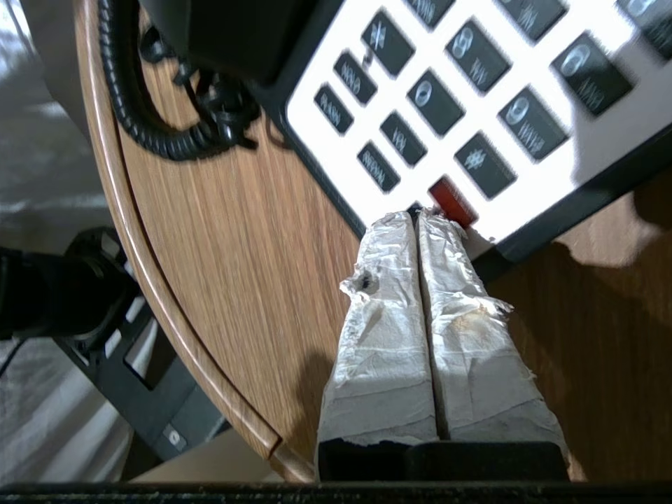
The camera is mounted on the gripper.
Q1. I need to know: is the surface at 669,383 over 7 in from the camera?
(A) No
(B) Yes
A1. A

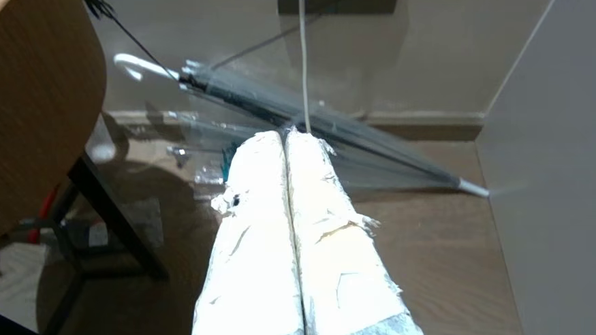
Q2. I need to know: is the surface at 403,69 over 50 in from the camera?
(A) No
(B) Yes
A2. A

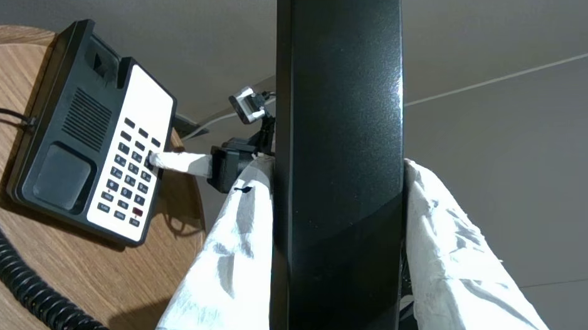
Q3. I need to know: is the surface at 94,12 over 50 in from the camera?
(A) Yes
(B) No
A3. B

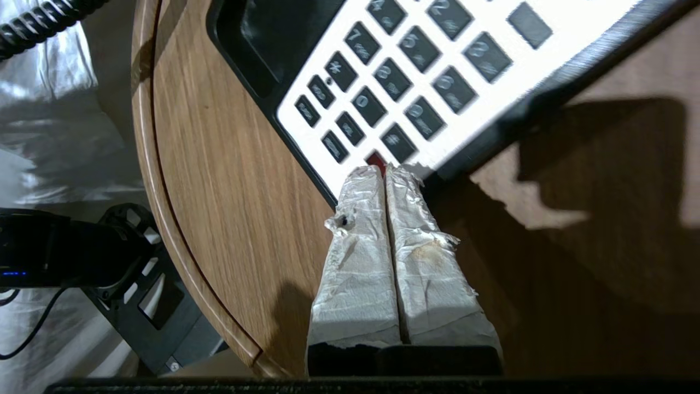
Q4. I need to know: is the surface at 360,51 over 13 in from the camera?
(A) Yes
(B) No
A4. B

